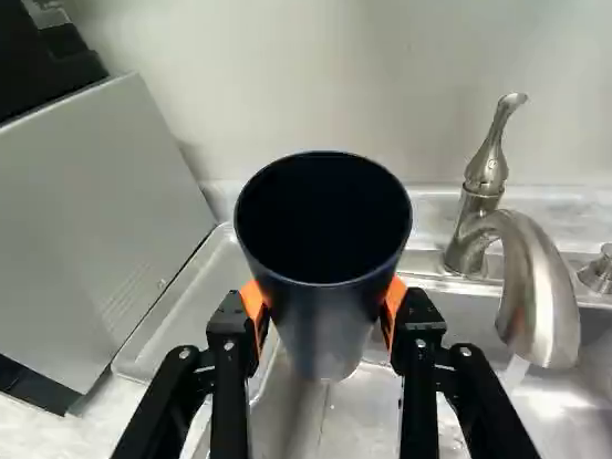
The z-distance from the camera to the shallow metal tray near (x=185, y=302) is 0.483 m.
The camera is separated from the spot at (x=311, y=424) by 0.464 m.
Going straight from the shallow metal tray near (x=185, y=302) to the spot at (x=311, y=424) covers 0.308 m.
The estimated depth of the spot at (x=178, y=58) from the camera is 0.437 m.
